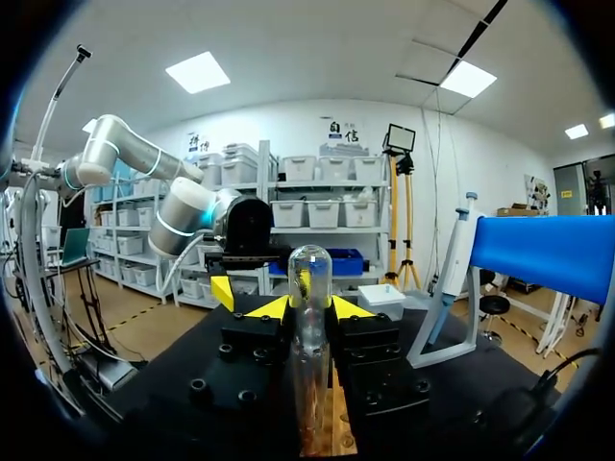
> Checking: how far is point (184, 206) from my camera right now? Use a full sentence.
The range from the camera to point (184, 206) is 34.6 centimetres.
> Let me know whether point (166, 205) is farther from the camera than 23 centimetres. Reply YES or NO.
YES
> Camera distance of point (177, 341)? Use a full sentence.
The camera is separated from point (177, 341) by 31.8 centimetres.
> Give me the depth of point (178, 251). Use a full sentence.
Point (178, 251) is at a depth of 37.0 centimetres.
